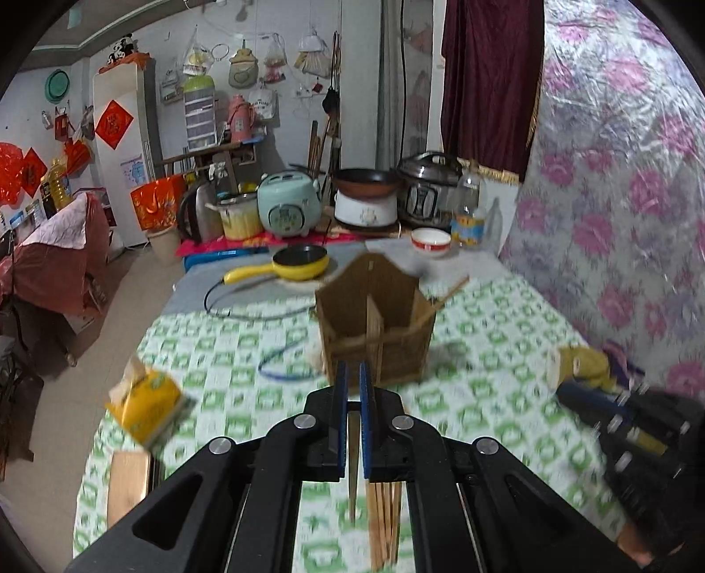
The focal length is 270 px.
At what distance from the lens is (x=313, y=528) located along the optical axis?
206mm

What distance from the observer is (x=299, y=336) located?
1.613 feet

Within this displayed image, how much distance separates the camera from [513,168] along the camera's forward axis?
620 mm

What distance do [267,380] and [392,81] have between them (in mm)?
2366

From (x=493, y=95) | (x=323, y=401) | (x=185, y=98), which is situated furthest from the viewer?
(x=185, y=98)

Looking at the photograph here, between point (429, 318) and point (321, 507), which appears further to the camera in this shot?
point (429, 318)

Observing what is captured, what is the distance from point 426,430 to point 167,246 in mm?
2020

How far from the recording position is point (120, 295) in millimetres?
1374

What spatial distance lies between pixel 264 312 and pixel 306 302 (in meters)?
0.094

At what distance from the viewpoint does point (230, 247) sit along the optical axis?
88.3cm

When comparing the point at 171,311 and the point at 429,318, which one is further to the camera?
the point at 171,311

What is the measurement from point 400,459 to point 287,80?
2.476 meters

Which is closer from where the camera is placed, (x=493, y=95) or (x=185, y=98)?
(x=493, y=95)

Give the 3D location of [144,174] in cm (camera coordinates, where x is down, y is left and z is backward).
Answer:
(-93.4, 167.1, -158.0)

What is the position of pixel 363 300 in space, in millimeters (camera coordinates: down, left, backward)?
(19, -14, -363)

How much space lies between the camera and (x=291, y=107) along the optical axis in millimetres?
1886

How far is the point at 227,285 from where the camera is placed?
666mm

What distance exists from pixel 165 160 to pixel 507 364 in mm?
2364

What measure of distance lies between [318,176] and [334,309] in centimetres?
68.9

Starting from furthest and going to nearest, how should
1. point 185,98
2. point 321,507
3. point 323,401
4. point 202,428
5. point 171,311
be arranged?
1. point 185,98
2. point 171,311
3. point 202,428
4. point 321,507
5. point 323,401

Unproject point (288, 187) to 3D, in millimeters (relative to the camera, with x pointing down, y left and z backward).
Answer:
(-315, 203, -810)

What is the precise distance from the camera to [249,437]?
308 mm

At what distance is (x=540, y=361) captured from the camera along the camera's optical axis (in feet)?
1.326
